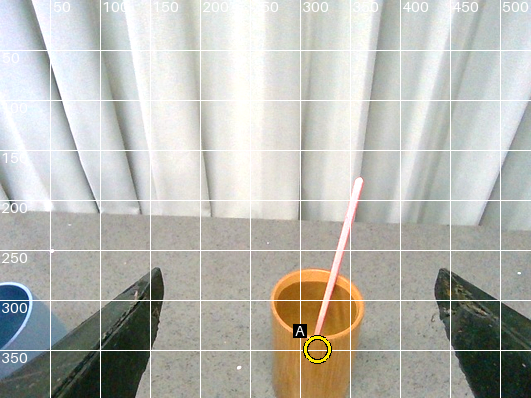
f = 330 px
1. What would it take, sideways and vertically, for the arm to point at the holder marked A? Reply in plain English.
About 3.4 cm to the right and 17.1 cm down.
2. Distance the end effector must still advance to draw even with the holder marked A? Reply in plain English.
Approximately 9.9 cm.
